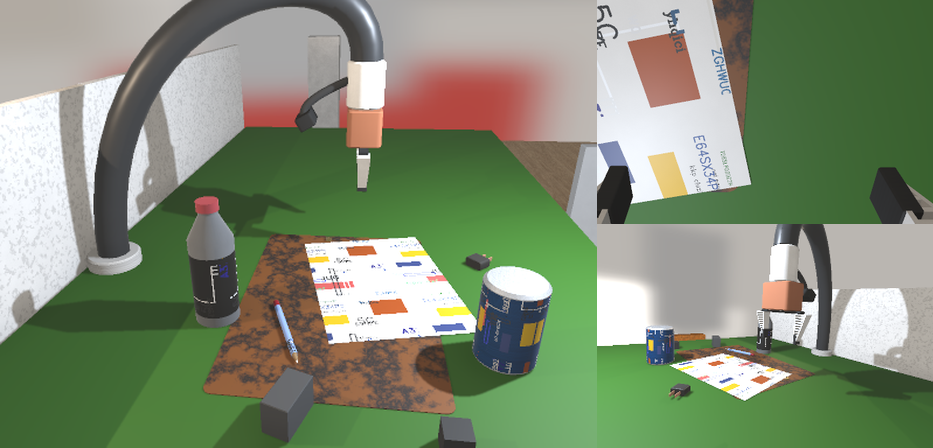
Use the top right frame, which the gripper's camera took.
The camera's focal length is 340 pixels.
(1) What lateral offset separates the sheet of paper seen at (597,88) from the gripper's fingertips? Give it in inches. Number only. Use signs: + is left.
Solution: +4.0
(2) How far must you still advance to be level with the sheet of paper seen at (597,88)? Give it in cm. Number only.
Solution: 11.3
